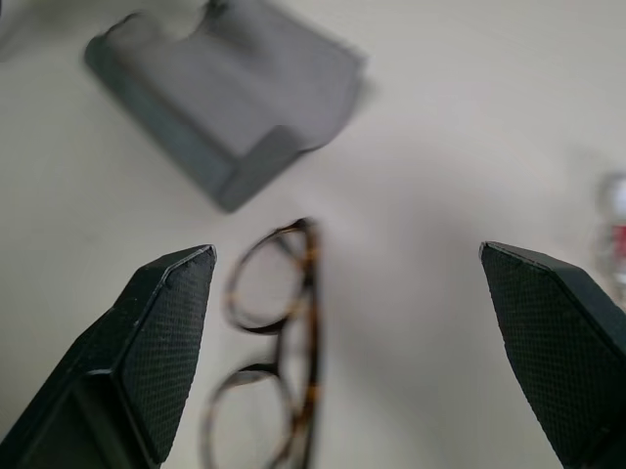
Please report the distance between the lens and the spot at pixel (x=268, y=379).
6.8 in
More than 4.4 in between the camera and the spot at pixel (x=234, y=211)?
Yes
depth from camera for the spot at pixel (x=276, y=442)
6.3 in
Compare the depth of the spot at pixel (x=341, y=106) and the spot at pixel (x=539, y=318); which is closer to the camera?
The spot at pixel (x=539, y=318)
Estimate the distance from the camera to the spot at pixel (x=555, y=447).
2.7 in
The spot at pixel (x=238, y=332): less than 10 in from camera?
Yes
